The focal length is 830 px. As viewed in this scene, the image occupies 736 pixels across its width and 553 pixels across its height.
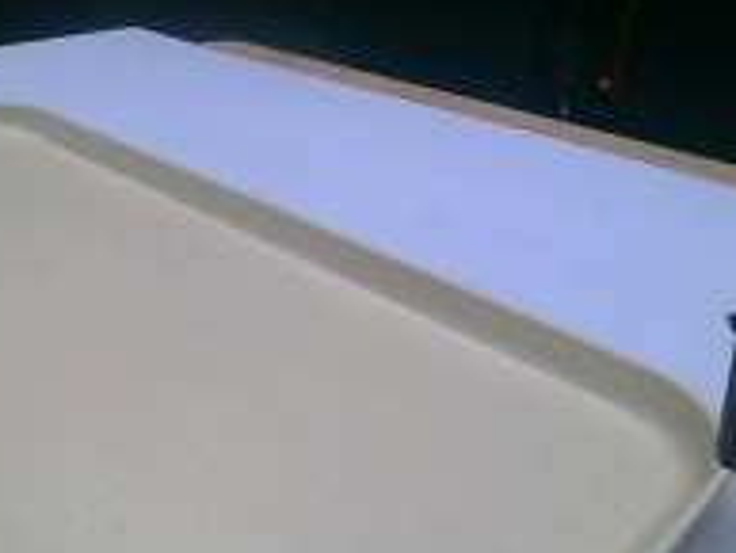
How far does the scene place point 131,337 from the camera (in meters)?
0.246

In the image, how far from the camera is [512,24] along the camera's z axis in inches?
63.95

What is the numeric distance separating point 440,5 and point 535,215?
136.0 cm

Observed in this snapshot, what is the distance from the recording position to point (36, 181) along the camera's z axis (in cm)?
35.0

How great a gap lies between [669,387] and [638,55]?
184.2 centimetres

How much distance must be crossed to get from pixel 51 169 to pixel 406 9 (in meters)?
1.374

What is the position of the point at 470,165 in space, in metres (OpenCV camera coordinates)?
(0.049, -0.054, 0.415)

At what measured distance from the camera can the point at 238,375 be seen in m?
0.233

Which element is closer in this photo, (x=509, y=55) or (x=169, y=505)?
(x=169, y=505)

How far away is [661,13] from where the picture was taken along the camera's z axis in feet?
6.122

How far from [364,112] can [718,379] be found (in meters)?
0.278

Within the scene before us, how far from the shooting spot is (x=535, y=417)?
0.228 m

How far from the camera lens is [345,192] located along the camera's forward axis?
1.216 ft

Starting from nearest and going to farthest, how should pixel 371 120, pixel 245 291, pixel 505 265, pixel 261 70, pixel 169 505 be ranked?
pixel 169 505 < pixel 245 291 < pixel 505 265 < pixel 371 120 < pixel 261 70

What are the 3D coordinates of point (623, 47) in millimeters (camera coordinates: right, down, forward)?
(575, -524, 1968)

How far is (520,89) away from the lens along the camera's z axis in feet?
5.499

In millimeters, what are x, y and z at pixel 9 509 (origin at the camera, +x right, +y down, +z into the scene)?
(-81, 53, 179)

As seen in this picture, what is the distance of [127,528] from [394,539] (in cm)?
5.9

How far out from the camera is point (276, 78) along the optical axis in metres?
0.547

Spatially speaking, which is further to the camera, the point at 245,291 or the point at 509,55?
the point at 509,55

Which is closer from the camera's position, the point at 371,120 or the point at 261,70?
the point at 371,120

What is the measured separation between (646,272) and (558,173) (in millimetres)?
101

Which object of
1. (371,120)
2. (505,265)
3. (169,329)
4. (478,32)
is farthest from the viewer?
(478,32)
